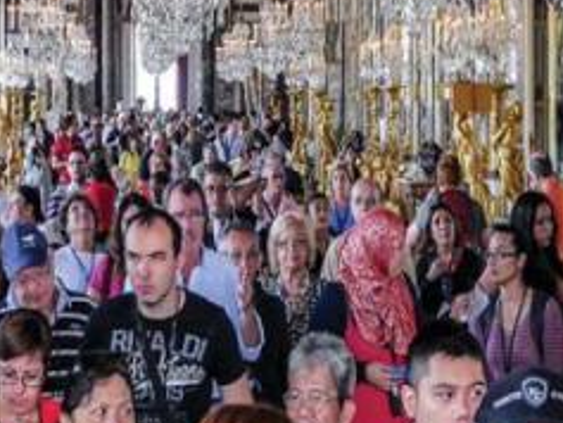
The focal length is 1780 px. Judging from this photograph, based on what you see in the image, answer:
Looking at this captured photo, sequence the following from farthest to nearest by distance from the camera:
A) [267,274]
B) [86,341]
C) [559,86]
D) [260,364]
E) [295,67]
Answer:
[295,67] > [559,86] > [267,274] > [260,364] > [86,341]

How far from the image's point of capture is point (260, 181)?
50.6 feet

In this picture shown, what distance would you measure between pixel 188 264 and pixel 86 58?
104 ft

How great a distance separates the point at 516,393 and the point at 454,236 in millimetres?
7032

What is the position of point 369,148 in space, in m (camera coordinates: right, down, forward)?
(1.23, -0.88, 25.02)

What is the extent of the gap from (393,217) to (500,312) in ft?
2.10

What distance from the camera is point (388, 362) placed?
700 cm

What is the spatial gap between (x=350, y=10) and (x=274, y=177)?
69.6 ft

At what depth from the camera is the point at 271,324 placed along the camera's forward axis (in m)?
7.33

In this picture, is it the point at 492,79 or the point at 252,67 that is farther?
the point at 252,67

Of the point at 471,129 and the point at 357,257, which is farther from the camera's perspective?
the point at 471,129

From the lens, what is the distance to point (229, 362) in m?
5.83

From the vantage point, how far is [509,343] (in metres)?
7.52

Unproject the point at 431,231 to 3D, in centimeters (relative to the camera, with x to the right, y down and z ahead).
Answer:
(92, 12, 1101)

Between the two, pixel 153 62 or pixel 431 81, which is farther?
pixel 153 62

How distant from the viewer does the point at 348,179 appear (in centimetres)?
1576

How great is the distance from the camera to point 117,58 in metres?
56.2

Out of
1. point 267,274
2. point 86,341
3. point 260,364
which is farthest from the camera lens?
point 267,274

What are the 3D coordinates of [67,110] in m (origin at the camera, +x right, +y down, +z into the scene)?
(-6.20, -2.92, 51.40)

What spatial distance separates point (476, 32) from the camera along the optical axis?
17832 mm

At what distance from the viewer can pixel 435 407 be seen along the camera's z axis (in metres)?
4.18

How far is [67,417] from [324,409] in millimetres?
819

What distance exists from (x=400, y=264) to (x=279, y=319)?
56cm
